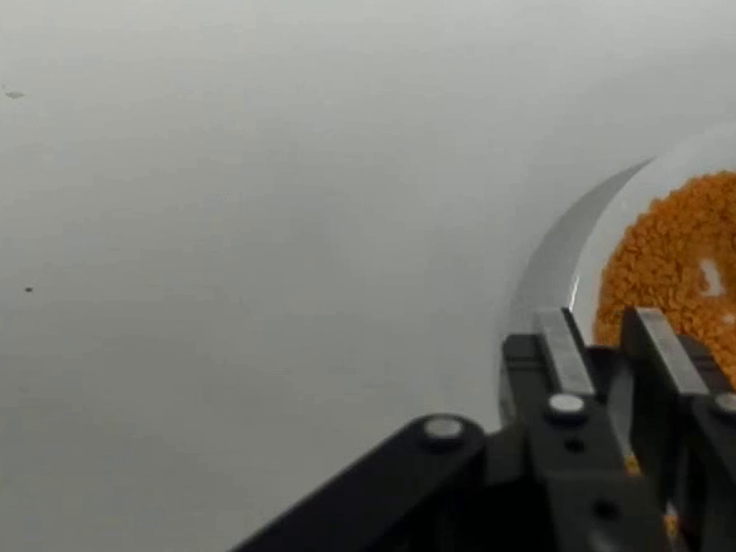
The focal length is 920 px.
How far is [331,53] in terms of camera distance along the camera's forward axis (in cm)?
36.1

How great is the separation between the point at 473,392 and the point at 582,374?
18.6cm

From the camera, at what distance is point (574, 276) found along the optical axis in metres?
0.31

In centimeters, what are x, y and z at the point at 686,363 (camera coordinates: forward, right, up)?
(14.2, 5.1, -1.4)

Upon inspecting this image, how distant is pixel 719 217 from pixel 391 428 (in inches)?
5.57

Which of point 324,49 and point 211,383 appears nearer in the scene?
point 211,383

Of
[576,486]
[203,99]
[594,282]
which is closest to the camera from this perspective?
[576,486]

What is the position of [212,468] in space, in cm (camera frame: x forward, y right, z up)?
(32.0, -5.3, -6.7)

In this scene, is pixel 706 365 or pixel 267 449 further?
pixel 267 449

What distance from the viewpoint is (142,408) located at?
0.33 metres

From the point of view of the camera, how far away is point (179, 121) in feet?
1.17

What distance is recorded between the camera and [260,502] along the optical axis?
1.036 feet

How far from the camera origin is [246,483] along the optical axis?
1.044 feet

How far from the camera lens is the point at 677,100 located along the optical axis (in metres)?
0.35

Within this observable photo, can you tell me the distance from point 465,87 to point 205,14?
108 millimetres

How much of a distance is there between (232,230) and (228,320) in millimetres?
35

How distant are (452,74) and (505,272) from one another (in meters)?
0.08

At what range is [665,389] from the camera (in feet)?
0.45

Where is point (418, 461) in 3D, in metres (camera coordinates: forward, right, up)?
(0.112, 0.006, -0.023)

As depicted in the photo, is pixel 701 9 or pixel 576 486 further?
pixel 701 9

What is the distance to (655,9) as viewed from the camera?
1.189 ft

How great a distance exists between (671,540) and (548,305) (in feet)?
0.75

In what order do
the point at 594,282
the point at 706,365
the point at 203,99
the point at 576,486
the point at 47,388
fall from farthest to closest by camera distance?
the point at 203,99 > the point at 47,388 > the point at 594,282 > the point at 706,365 > the point at 576,486
